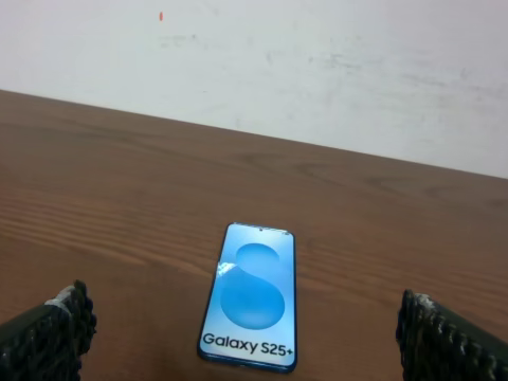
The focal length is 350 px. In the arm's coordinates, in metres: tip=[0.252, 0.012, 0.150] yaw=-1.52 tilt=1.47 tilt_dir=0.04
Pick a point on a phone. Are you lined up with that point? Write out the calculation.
Phone: pixel (249, 331)
Going straight down, the gripper lands: below the picture
Offset right in the picture ≈ 0.022 m
Offset up in the picture ≈ 0.106 m
Picture right, in the arm's axes = (cos(yaw), sin(yaw)) = (cos(-1.52), sin(-1.52)) = (0.051, -0.999)
Picture up, in the arm's axes = (-sin(yaw), cos(yaw)) = (0.999, 0.051)
Move = offset right * picture right + offset up * picture up = 0.022 * (0.051, -0.999) + 0.106 * (0.999, 0.051) = (0.107, -0.017) m
New position = tip + move = (0.252, 0.012) + (0.107, -0.017) = (0.359, -0.005) m
Length of the move = sqrt(0.107^2 + (-0.017)^2) = 0.108 m
Lined up (within 0.02 m)? 0.108 >= 0.02, so no
